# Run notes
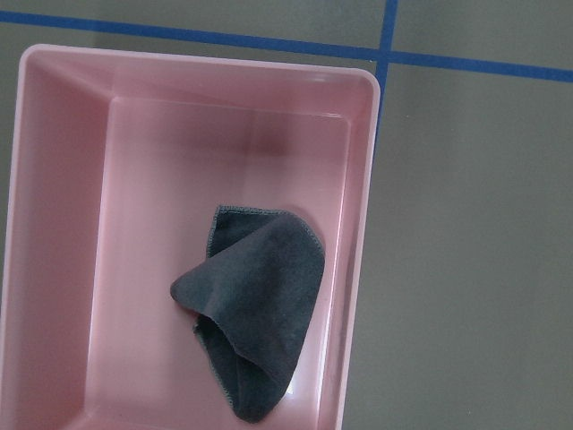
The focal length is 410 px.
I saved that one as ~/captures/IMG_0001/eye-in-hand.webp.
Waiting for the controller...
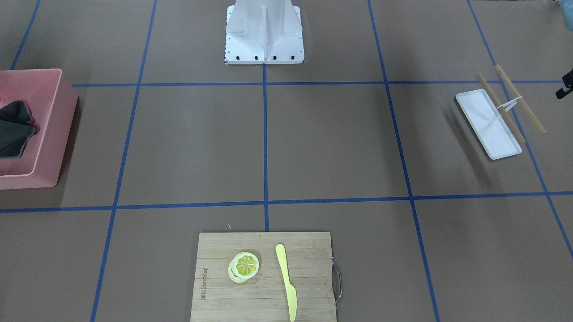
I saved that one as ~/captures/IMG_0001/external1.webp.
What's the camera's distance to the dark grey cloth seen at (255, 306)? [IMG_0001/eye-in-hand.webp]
33.3cm
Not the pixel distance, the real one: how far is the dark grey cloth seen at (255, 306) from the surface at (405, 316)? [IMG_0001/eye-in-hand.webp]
13.8cm
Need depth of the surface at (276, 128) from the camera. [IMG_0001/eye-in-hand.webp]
37.0cm
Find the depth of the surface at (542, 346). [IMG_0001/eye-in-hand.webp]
36.1cm
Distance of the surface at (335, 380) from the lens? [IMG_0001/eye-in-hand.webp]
30.5cm
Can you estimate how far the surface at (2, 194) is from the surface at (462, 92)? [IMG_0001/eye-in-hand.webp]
43.5cm
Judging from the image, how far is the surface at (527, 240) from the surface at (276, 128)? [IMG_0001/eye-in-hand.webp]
24.0cm
